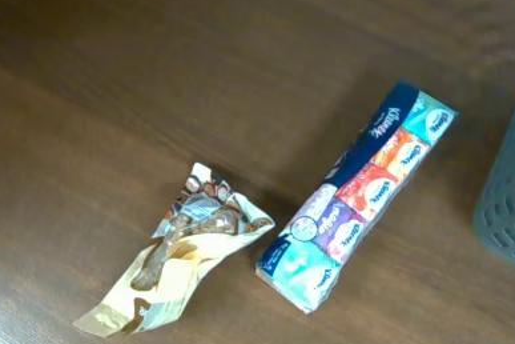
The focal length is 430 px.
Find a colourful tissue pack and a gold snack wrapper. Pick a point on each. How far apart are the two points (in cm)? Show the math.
Colourful tissue pack: pixel (304, 259), depth ≈ 41.9 cm
Gold snack wrapper: pixel (212, 223), depth ≈ 43.8 cm
Offset in the image plane ≈ 9.6 cm
Depth offset = 43.8 − 41.9 = 1.9 cm
Straight-line distance = √(offset in the image plane² + depth offset²) = √(9.6² + 1.9²) = 9.8 cm
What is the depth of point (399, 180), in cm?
44.3
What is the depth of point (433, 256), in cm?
48.0
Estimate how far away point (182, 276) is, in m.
0.432
